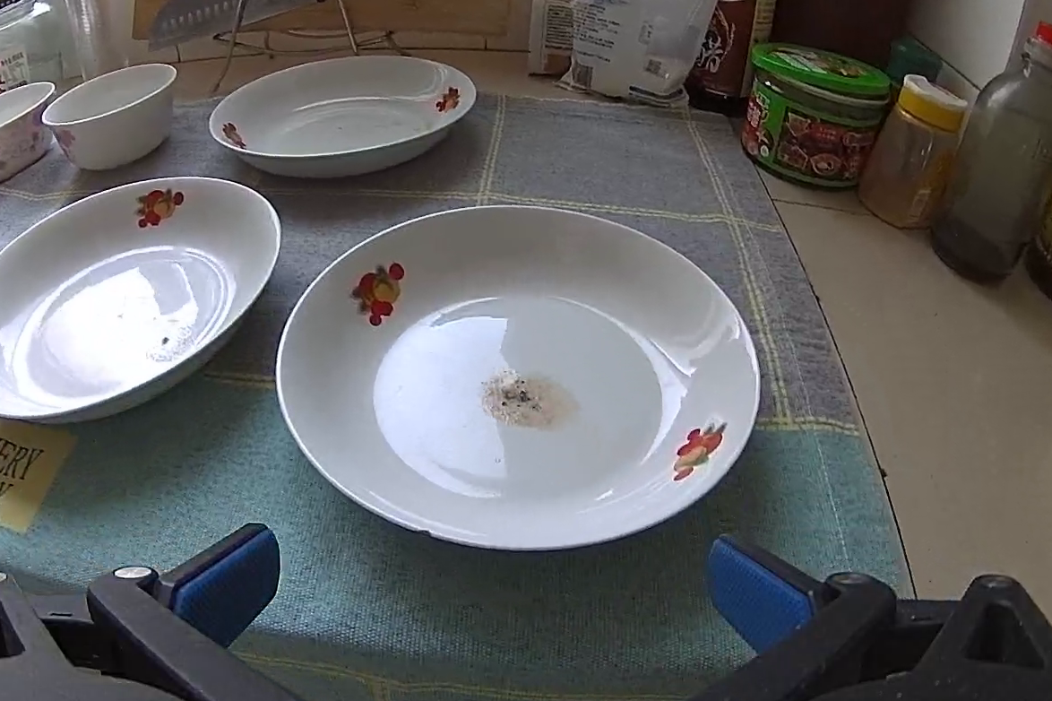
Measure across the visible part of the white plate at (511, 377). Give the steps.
True size ≈ 17.7 cm
Opposite edges: (277, 377), (758, 377)
Size in the image = 758 − 277 = 481 px
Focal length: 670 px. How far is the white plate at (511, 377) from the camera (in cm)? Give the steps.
Distance from the camera = focal length × true size / size in the image = 670 × 17.7 / 481 = 24.7 cm
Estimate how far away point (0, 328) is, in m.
0.272
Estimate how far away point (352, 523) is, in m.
0.227
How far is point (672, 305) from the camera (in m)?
0.281
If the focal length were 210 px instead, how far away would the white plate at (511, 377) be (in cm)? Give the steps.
Distance from the camera = focal length × true size / size in the image = 210 × 17.7 / 481 = 7.7 cm
